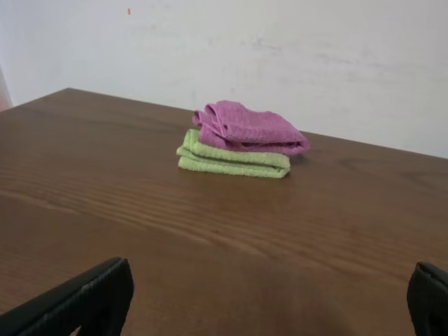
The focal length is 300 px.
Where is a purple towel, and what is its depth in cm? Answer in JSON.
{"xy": [240, 130], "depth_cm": 42.0}
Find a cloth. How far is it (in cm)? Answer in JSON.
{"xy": [204, 158], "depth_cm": 43.6}
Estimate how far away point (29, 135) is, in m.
0.472
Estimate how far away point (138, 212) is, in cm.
35.6
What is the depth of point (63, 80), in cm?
70.5
